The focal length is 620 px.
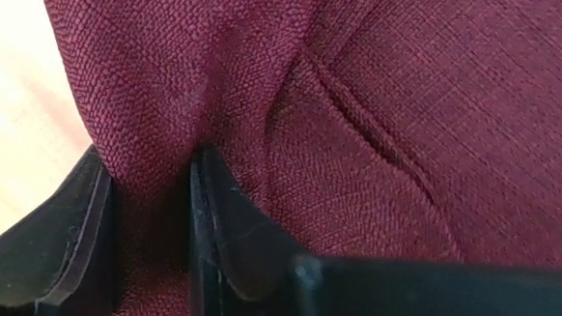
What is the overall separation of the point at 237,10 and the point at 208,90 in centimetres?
1.7

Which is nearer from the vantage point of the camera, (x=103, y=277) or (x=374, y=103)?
(x=103, y=277)

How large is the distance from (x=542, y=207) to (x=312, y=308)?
0.417ft

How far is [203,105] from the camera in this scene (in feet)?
0.41

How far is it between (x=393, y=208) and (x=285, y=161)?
2.6 centimetres

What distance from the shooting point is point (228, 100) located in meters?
0.13

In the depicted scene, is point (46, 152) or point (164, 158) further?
point (46, 152)

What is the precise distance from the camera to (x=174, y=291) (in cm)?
13.4

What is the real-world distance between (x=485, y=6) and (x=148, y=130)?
0.249 feet

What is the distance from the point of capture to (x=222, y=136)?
0.13m

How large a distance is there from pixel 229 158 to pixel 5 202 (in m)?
0.07

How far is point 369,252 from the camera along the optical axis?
6.11 inches

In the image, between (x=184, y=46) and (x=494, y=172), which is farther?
(x=494, y=172)

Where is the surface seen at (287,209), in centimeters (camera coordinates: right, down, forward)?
(0.1, 1.2, 15.2)

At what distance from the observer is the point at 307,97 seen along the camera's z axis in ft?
0.46

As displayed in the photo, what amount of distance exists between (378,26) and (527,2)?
30 mm

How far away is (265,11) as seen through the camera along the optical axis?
0.12m

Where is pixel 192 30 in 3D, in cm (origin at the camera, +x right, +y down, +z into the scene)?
(-1.6, -2.4, 11.3)

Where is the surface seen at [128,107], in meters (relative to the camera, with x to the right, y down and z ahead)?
(-0.029, -0.009, 0.116)

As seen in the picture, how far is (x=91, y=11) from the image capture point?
0.355ft

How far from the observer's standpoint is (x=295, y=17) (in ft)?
0.41
